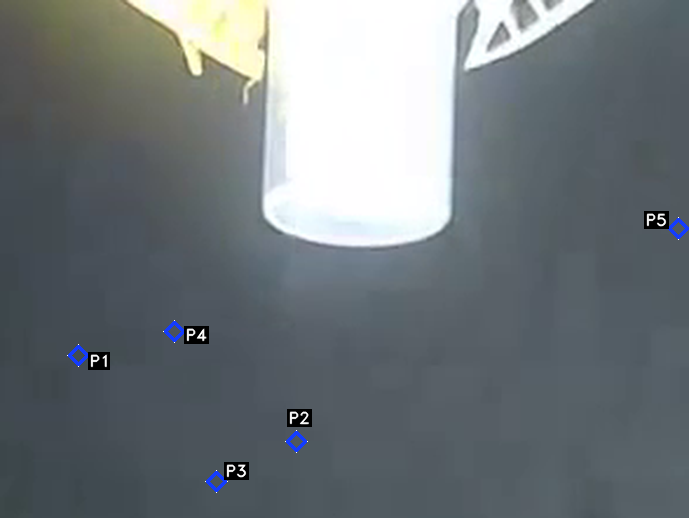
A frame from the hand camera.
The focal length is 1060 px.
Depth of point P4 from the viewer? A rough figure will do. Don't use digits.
Thirty-five centimetres.
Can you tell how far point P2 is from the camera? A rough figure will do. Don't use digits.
Thirty-nine centimetres.
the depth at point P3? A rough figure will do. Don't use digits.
Thirty-nine centimetres.
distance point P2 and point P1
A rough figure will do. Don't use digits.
Nine centimetres.
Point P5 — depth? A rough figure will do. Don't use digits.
Thirty-six centimetres.
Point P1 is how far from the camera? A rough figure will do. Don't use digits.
Thirty-five centimetres.
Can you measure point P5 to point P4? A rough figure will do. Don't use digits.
Seventeen centimetres.
